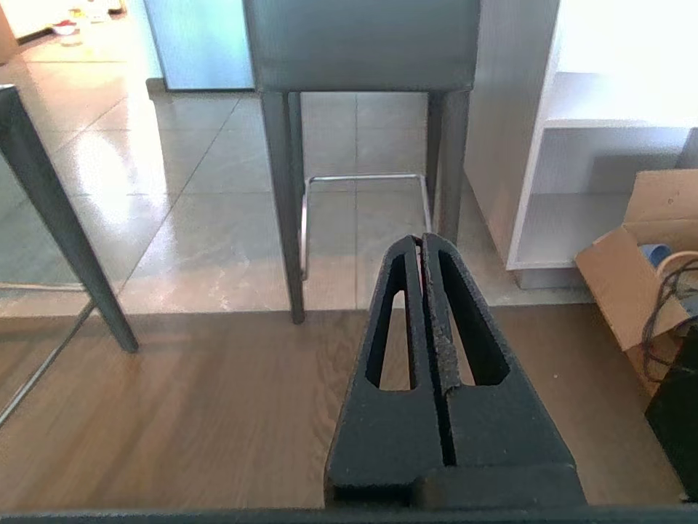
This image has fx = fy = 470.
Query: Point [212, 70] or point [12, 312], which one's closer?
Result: point [12, 312]
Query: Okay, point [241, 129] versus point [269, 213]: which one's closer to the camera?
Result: point [269, 213]
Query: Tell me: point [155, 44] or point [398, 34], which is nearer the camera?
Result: point [398, 34]
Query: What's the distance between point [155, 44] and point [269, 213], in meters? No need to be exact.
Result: 1.5
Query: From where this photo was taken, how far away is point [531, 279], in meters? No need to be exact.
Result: 1.2
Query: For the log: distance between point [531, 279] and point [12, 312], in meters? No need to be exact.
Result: 1.3
